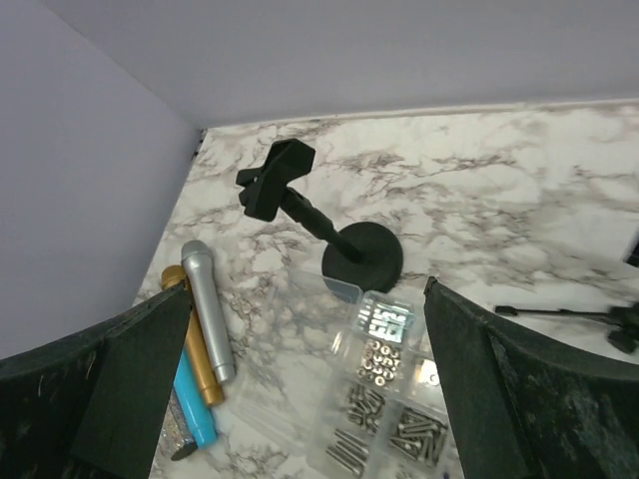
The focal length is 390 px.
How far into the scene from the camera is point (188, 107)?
0.761m

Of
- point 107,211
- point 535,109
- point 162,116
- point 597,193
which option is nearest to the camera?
point 597,193

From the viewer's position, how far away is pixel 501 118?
0.498 meters

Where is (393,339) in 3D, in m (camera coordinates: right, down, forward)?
(0.082, 0.113, 0.450)

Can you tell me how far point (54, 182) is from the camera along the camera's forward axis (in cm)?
61.7

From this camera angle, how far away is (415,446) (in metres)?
0.393

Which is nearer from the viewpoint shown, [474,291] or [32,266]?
[474,291]

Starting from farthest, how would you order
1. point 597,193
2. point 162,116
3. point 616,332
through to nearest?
point 162,116 → point 597,193 → point 616,332

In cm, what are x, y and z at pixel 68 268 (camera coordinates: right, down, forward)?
(-42.2, 4.5, 64.5)

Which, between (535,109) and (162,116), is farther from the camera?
(162,116)

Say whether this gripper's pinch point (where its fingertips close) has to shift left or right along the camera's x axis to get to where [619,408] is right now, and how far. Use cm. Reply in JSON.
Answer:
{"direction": "right", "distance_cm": 4.7}

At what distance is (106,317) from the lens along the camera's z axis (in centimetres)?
70.7

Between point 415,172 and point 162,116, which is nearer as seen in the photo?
point 415,172

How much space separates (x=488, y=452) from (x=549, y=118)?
0.484m

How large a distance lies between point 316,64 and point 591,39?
327 millimetres

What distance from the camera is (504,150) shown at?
1.575 feet

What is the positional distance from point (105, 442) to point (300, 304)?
444 millimetres

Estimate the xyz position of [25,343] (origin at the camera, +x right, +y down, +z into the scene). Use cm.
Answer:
(-44.4, 15.3, 58.0)

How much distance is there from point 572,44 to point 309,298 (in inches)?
16.48

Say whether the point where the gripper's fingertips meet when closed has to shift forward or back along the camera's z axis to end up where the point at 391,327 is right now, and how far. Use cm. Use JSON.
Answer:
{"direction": "forward", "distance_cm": 30.7}

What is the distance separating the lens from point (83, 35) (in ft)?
2.070

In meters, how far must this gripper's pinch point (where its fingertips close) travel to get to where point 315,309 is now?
0.378

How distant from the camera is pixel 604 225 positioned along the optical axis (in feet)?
1.305

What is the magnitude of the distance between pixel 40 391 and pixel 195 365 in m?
0.509

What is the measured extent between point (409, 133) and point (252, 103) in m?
0.295

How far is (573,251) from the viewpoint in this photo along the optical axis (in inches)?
15.82

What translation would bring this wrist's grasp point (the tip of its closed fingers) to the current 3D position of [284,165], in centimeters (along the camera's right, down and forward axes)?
(-2.5, -8.2, 17.3)
